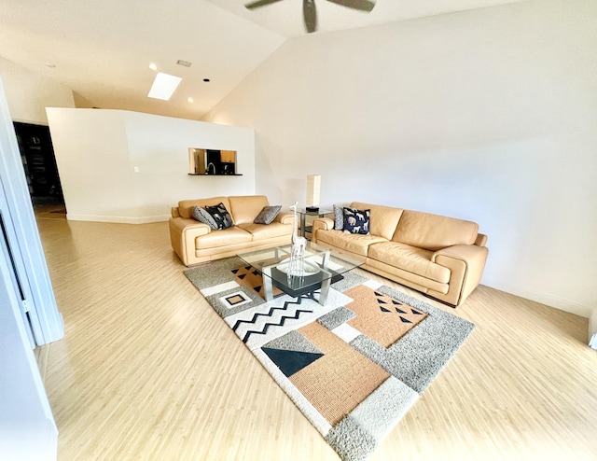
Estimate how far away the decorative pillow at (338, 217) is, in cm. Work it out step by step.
Endpoints: (338, 204), (338, 230)
Physical size ~ 37.3 cm
Size in the image = 230 - 204 = 26 px
Focal length ~ 240 px
Distance = focal length * physical size / size in the image = 240 * 37.3 / 26 = 344.3 cm
